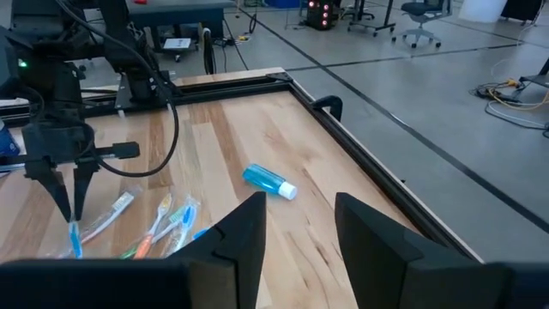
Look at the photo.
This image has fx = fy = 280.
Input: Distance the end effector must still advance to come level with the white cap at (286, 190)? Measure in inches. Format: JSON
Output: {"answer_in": 11.2}
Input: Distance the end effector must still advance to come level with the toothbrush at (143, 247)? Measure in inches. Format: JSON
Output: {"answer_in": 7.6}
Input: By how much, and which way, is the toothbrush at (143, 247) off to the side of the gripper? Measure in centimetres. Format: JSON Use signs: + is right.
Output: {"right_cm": -17.8}
